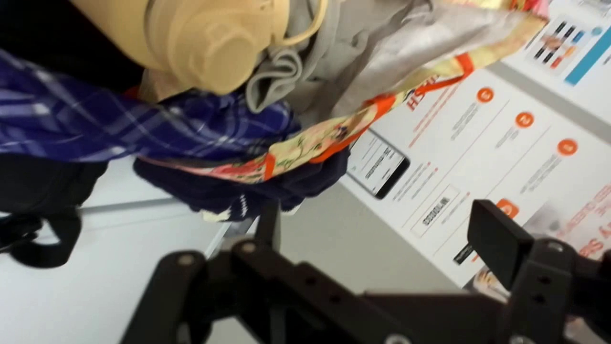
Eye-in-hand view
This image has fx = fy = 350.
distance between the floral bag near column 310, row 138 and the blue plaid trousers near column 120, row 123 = 7.2 in
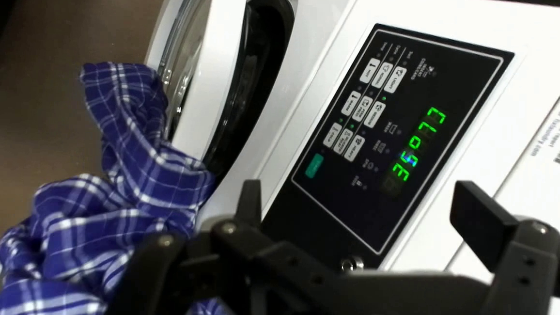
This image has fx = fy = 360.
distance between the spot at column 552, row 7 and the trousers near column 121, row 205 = 18.7 in
